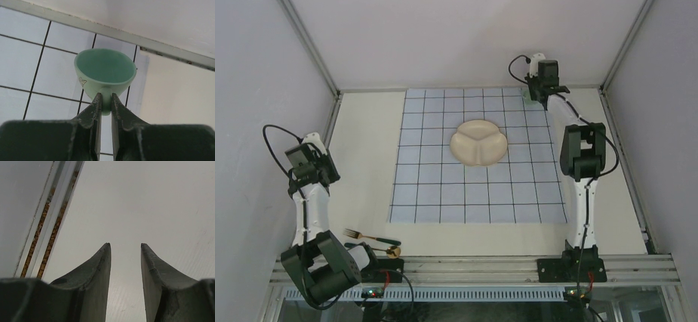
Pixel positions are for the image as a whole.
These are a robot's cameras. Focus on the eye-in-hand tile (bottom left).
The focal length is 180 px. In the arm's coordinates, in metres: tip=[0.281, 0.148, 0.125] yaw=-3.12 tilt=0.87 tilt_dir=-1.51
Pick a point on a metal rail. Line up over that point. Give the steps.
Metal rail: pixel (58, 207)
Where the gripper would land: (129, 238)
Error right in the image ≈ -0.114 m
Error up in the image ≈ 0.048 m
Image right, in the arm's axes = (cos(yaw), sin(yaw)) = (cos(-3.12), sin(-3.12)) = (-1.000, -0.022)
Image up, in the arm's axes = (-sin(yaw), cos(yaw)) = (0.022, -1.000)
Move = error right × image right + error up × image up = -0.114 × (-1.000, -0.022) + 0.048 × (0.022, -1.000) = (0.115, -0.045) m
Goal = tip + move = (0.281, 0.148) + (0.115, -0.045) = (0.396, 0.103) m
Length of the move = √(0.115² + (-0.045)²) = 0.123 m
Lined up before the move (within 0.02 m)? 0.123 ≥ 0.02, so no
